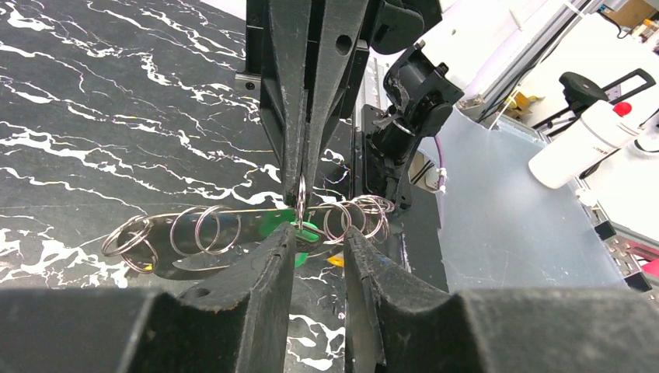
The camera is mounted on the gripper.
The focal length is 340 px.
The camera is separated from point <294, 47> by 16.0 cm.
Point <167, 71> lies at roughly 42.3 cm from the camera.
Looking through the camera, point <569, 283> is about 48.7 cm away.
